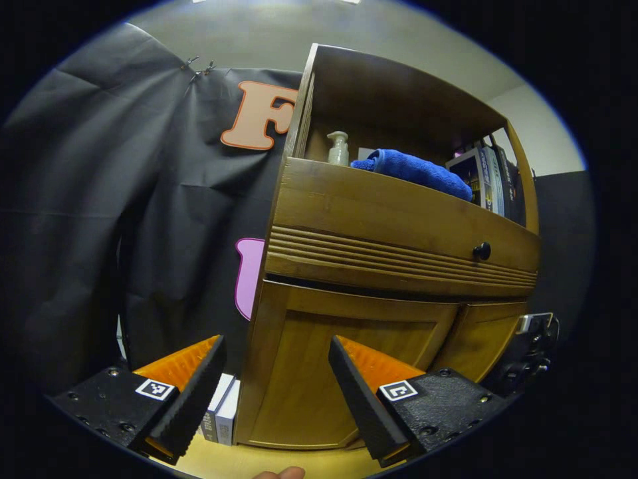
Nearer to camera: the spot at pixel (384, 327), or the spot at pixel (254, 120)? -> The spot at pixel (384, 327)
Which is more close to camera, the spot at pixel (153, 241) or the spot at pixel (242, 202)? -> The spot at pixel (153, 241)
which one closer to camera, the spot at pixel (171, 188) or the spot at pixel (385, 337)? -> The spot at pixel (385, 337)
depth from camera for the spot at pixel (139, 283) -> 39.8 cm
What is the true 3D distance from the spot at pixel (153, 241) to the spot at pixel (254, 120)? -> 51.9 cm
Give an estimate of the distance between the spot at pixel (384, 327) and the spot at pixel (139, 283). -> 56.9 cm
